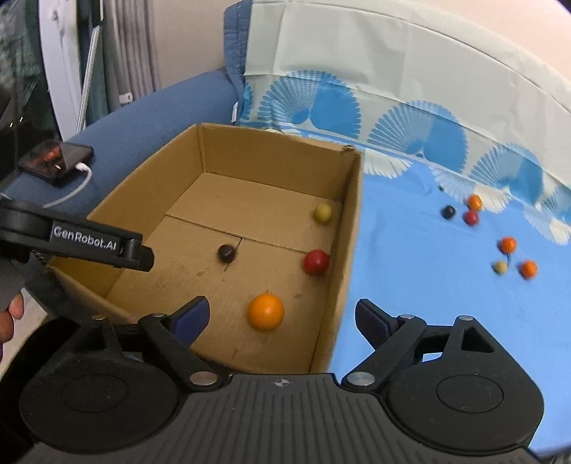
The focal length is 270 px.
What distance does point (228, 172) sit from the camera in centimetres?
46.7

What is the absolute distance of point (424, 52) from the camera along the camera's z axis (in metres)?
0.453

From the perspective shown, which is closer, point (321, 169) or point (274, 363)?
point (274, 363)

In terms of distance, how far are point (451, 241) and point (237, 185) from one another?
1.329 feet

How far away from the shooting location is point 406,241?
42.2 cm

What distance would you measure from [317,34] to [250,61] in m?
0.187

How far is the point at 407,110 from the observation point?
54.8cm

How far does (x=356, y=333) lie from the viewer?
1.014ft

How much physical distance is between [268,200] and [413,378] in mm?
396

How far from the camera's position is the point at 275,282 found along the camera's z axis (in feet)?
1.074

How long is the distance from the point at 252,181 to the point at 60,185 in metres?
0.319

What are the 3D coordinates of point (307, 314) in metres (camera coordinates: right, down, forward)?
(0.028, 0.086, 0.296)

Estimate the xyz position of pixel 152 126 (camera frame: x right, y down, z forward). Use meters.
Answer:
(-0.226, -0.195, 0.395)

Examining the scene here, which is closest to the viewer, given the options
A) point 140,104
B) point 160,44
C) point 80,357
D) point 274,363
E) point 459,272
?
point 80,357

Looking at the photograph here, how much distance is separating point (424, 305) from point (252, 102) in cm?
60.3

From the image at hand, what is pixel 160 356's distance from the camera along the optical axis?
0.222ft

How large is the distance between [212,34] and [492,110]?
897mm

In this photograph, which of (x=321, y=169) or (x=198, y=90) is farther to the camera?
(x=198, y=90)

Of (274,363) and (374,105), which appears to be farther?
(374,105)

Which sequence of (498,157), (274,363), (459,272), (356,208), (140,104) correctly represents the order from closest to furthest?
(274,363) < (356,208) < (459,272) < (140,104) < (498,157)

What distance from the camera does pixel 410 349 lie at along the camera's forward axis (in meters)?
0.070

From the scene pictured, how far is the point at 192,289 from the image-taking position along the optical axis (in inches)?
12.23

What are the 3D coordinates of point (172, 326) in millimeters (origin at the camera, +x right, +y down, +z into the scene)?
(-45, 36, 98)
